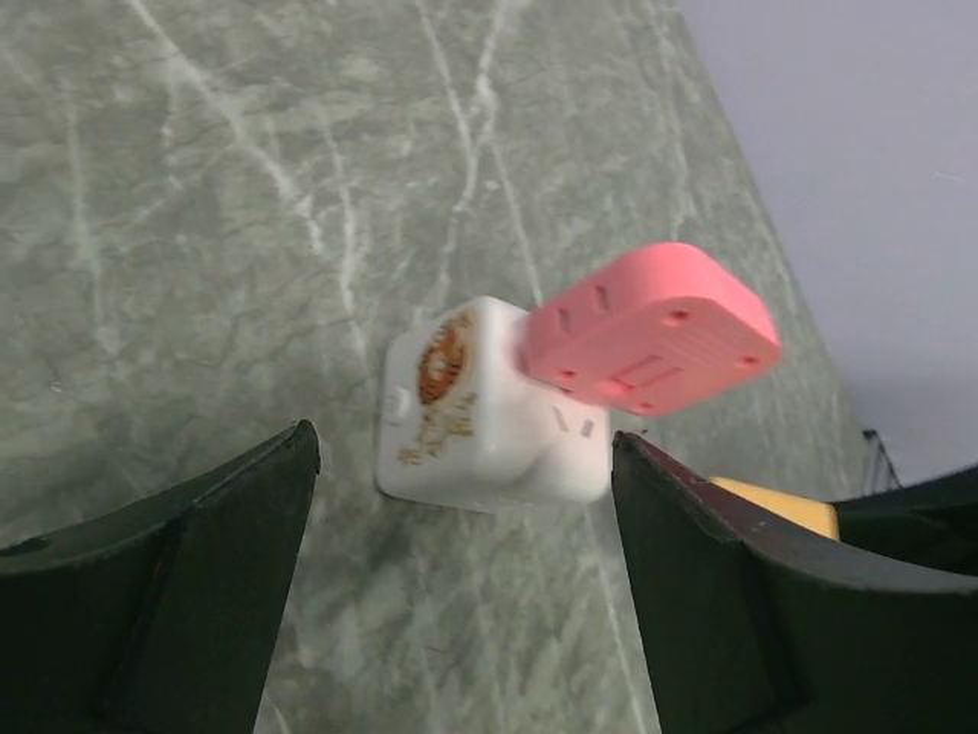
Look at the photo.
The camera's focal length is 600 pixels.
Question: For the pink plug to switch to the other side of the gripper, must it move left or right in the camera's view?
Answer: left

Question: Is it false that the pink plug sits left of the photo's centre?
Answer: yes

